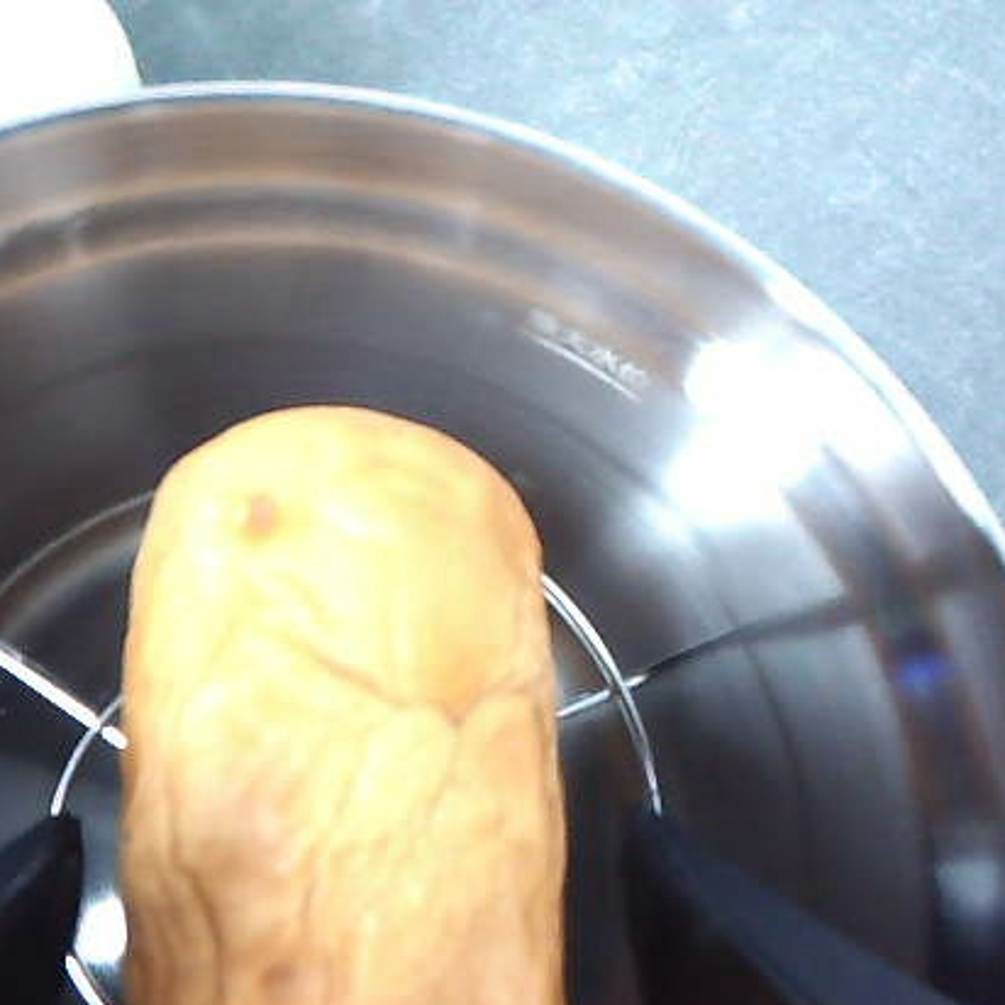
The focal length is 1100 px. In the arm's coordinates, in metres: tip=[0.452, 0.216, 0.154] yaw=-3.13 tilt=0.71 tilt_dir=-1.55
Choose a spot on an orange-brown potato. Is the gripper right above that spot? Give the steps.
Orange-brown potato: pixel (345, 784)
Where the gripper would land: (357, 845)
Error right in the picture ≈ -0.002 m
Error up in the picture ≈ 0.003 m
Picture right, in the arm's axes = (cos(yaw), sin(yaw)) = (cos(-3.13), sin(-3.13)) = (-1.000, -0.012)
Picture up, in the arm's axes = (-sin(yaw), cos(yaw)) = (0.012, -1.000)
Move = error right × picture right + error up × picture up = -0.002 × (-1.000, -0.012) + 0.003 × (0.012, -1.000) = (0.002, -0.003) m
Target = tip + move = (0.452, 0.216) + (0.002, -0.003) = (0.454, 0.213) m
Distance to move = √(0.002² + (-0.003)²) = 0.004 m
Lined up (within 0.02 m)? 0.004 < 0.02, so yes
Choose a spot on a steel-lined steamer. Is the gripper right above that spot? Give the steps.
Steel-lined steamer: pixel (720, 320)
Where the gripper would land: (357, 845)
Error right in the picture ≈ 0.036 m
Error up in the picture ≈ 0.050 m
Picture right, in the arm's axes = (cos(yaw), sin(yaw)) = (cos(-3.13), sin(-3.13)) = (-1.000, -0.012)
Picture up, in the arm's axes = (-sin(yaw), cos(yaw)) = (0.012, -1.000)
Move = error right × picture right + error up × picture up = 0.036 × (-1.000, -0.012) + 0.050 × (0.012, -1.000) = (-0.035, -0.050) m
Target = tip + move = (0.452, 0.216) + (-0.035, -0.050) = (0.417, 0.166) m
Distance to move = √((-0.035)² + (-0.050)²) = 0.061 m
Lined up (within 0.02 m)? 0.061 ≥ 0.02, so no
